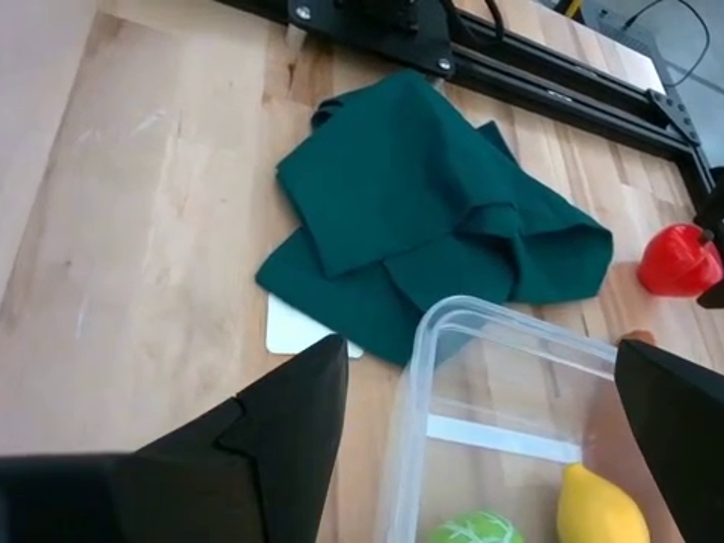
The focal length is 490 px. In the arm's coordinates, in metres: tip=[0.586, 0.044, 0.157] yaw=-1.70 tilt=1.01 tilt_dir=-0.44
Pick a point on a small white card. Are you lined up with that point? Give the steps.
Small white card: pixel (305, 320)
Going straight down, the gripper lands at: (313, 479)
Error right in the image ≈ -0.016 m
Error up in the image ≈ 0.075 m
Image right, in the arm's axes = (cos(yaw), sin(yaw)) = (cos(-1.70), sin(-1.70)) = (-0.129, -0.992)
Image up, in the arm's axes = (-sin(yaw), cos(yaw)) = (0.992, -0.129)
Move = error right × image right + error up × image up = -0.016 × (-0.129, -0.992) + 0.075 × (0.992, -0.129) = (0.076, 0.006) m
Goal = tip + move = (0.586, 0.044) + (0.076, 0.006) = (0.662, 0.050) m
Distance to move = √(0.076² + 0.006²) = 0.076 m
Lined up (within 0.02 m)? 0.076 ≥ 0.02, so no
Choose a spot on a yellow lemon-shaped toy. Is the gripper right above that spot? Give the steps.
Yellow lemon-shaped toy: pixel (604, 506)
Going straight down, the gripper lands at: (313, 479)
Error right in the image ≈ 0.137 m
Error up in the image ≈ -0.006 m
Image right, in the arm's axes = (cos(yaw), sin(yaw)) = (cos(-1.70), sin(-1.70)) = (-0.129, -0.992)
Image up, in the arm's axes = (-sin(yaw), cos(yaw)) = (0.992, -0.129)
Move = error right × image right + error up × image up = 0.137 × (-0.129, -0.992) + (-0.006) × (0.992, -0.129) = (-0.024, -0.135) m
Goal = tip + move = (0.586, 0.044) + (-0.024, -0.135) = (0.562, -0.091) m
Distance to move = √((-0.024)² + (-0.135)²) = 0.137 m
Lined up (within 0.02 m)? 0.137 ≥ 0.02, so no
